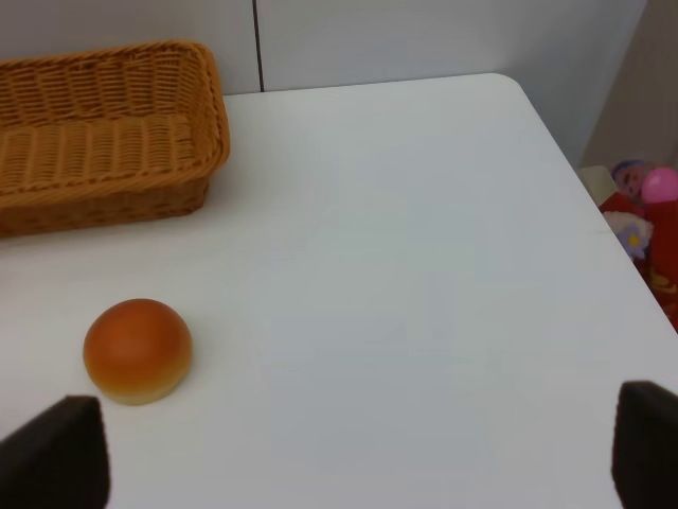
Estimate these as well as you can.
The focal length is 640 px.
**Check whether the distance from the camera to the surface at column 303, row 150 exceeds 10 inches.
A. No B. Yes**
B

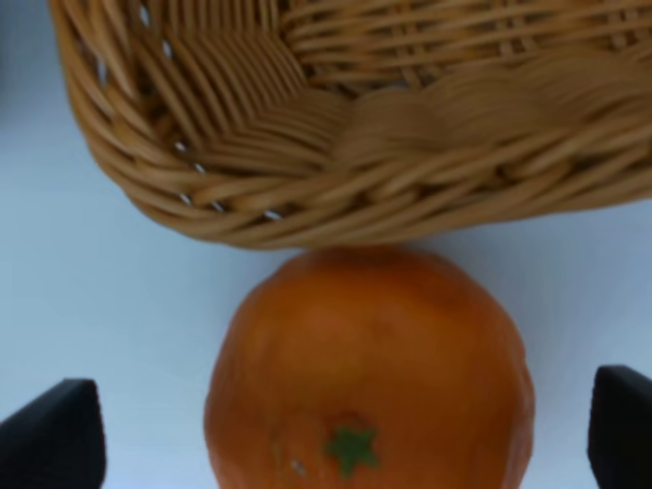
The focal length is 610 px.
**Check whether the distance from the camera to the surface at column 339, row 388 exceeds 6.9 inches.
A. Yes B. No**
B

